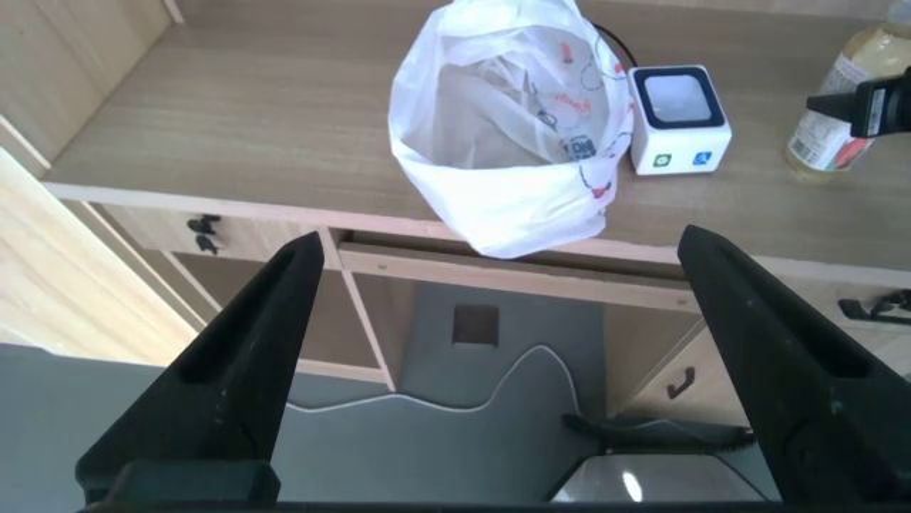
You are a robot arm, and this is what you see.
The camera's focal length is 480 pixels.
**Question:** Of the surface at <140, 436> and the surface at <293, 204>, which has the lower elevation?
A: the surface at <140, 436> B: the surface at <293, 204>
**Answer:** B

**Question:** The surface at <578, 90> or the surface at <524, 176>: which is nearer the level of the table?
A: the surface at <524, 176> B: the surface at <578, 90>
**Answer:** B

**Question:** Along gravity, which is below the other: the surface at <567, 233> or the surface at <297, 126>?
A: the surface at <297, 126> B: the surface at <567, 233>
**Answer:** A

